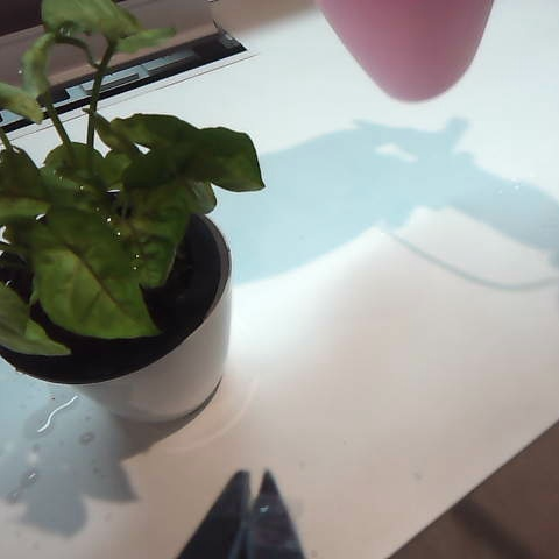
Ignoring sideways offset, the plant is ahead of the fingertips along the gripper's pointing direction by 13 centimeters.
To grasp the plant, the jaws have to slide left.
